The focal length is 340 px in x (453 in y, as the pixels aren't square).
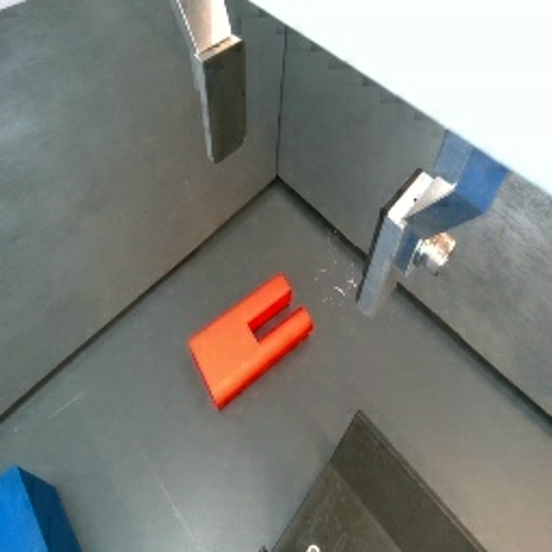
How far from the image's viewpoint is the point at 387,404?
0.289 metres

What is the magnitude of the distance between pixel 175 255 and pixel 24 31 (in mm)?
185

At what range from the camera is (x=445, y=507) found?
8.63 inches

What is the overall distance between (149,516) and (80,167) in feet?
0.746

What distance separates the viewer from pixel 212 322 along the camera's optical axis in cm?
32.5

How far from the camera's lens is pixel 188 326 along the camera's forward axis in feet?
1.062

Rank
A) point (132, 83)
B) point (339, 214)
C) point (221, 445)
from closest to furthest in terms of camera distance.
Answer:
point (221, 445) → point (132, 83) → point (339, 214)

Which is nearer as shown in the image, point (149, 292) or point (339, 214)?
point (149, 292)

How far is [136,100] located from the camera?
0.320m

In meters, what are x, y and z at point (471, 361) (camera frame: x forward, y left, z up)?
(0.307, -0.185, -0.057)

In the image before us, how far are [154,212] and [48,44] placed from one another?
0.134 m

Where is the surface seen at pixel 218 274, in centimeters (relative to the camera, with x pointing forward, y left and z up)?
(35.1, 5.3, 0.3)

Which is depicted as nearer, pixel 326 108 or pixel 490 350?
pixel 490 350

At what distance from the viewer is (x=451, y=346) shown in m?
0.314

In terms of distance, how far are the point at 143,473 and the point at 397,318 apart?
248 mm

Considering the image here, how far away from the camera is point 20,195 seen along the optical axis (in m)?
0.277

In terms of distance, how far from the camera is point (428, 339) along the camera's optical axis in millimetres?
317

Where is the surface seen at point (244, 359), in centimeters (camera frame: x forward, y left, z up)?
(28.7, 2.1, -5.1)

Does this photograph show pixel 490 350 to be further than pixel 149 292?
No

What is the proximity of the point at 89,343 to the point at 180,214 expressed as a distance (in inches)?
4.98

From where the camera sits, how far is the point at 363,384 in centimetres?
29.7

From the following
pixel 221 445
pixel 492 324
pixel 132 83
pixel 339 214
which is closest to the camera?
pixel 221 445

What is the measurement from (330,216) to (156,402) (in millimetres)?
226
